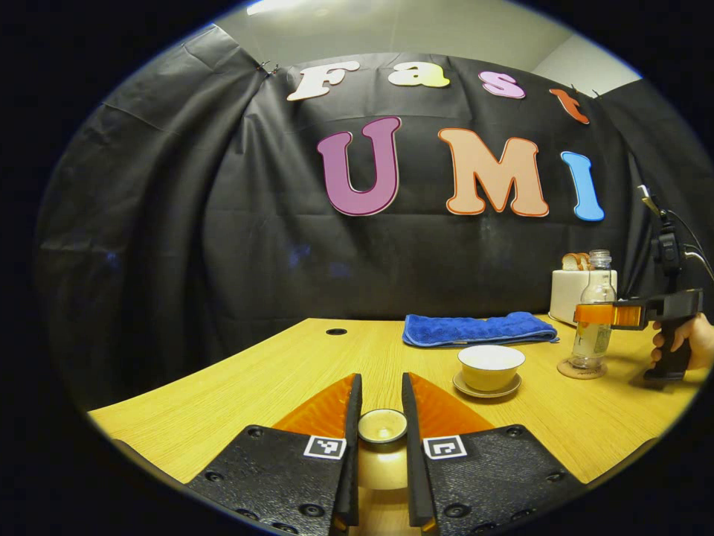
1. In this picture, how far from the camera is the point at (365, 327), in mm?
629 mm.
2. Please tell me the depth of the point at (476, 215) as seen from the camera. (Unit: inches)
The depth is 23.1 in.
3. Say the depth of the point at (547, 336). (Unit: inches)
I'd estimate 14.1 in.
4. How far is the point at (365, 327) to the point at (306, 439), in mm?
roughly 575 mm
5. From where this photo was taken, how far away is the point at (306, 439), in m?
Looks like 0.067 m.
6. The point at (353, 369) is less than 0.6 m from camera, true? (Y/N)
Y
